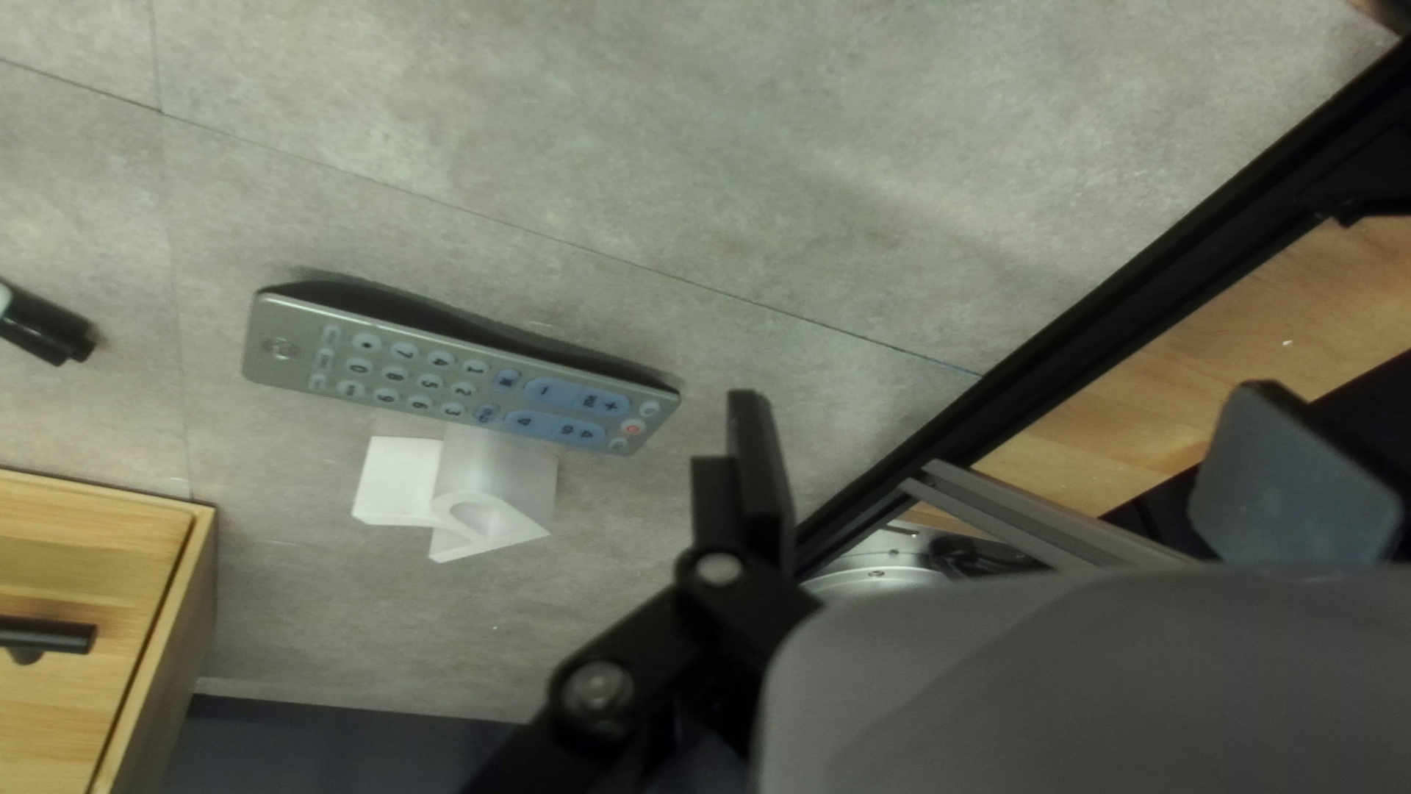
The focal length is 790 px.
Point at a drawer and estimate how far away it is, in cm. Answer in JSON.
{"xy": [105, 550], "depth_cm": 36.9}
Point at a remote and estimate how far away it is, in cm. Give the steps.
Pixel: (355, 342)
Endpoints: (250, 320), (674, 409)
Apparent size = sqrt((674 - 250)^2 + (409 - 320)^2) = 433 px
Real size: about 14.9 cm
Distance from the camera = focal length * real size / apparent size = 790 * 14.9 / 433 = 27.2 cm
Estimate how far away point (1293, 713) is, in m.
0.071
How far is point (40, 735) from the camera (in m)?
0.324
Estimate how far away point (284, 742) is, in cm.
78.3
